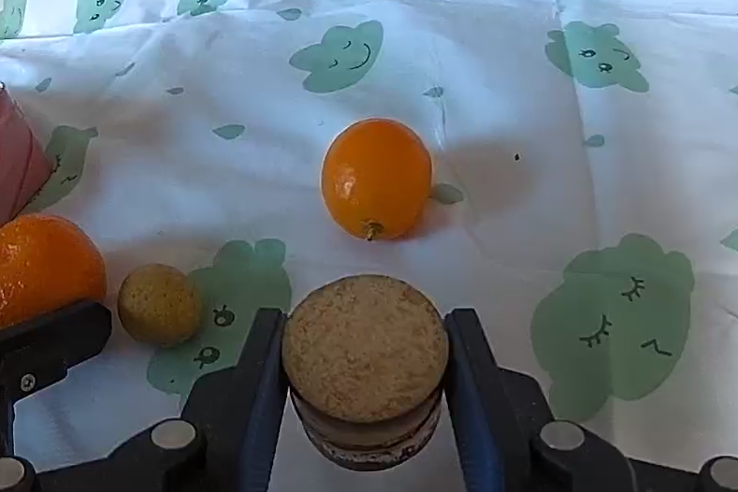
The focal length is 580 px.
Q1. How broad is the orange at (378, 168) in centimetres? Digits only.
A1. 3.5

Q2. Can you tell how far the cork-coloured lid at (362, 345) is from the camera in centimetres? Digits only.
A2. 10.7

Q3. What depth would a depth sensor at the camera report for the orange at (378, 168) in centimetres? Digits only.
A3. 17.4

